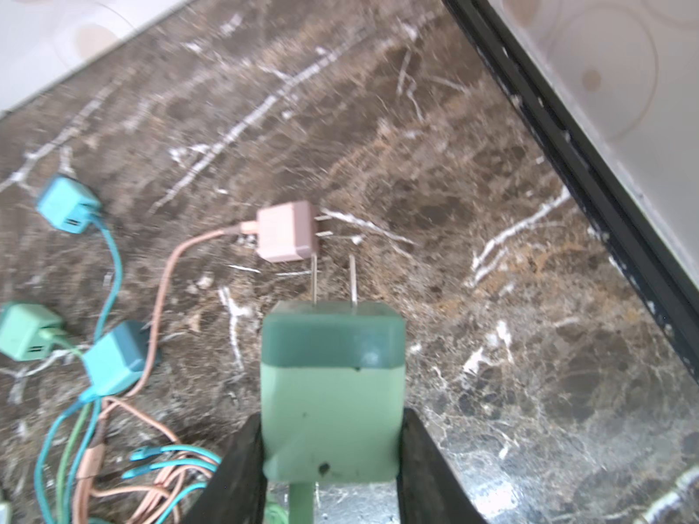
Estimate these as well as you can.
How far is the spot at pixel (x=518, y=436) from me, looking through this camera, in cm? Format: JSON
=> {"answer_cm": 20.7}
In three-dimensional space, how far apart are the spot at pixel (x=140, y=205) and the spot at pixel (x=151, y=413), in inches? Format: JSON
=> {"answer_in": 7.4}
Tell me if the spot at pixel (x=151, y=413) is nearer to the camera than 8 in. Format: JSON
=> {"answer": false}
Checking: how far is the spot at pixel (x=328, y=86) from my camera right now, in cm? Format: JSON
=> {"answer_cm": 28.3}
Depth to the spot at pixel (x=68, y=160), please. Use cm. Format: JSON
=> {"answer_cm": 31.8}
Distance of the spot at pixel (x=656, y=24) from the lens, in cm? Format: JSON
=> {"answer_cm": 20.9}
